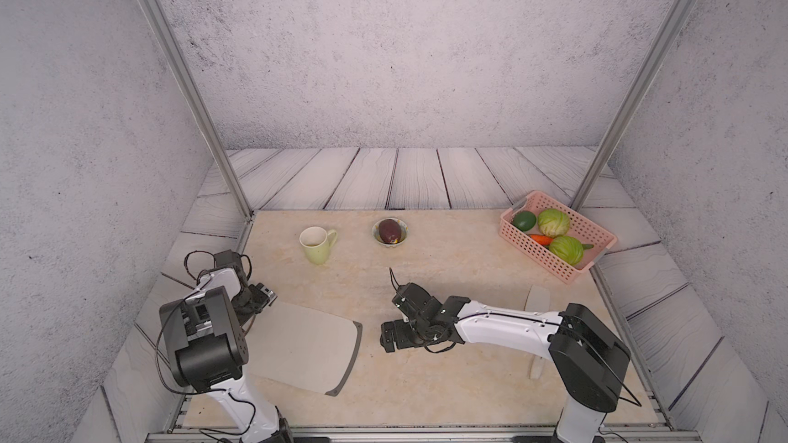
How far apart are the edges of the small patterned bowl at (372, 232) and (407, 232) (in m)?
0.116
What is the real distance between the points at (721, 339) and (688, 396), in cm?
17.1
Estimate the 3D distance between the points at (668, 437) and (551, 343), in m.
0.590
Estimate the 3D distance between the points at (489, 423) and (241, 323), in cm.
63.8
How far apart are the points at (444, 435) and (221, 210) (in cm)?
92.0
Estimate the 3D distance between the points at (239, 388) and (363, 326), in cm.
44.4
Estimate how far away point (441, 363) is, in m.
0.878
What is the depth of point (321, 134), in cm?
104.9
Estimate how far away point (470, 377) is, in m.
0.861
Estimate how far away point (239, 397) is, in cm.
55.3
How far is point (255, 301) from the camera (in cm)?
86.4
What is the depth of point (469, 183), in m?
1.188
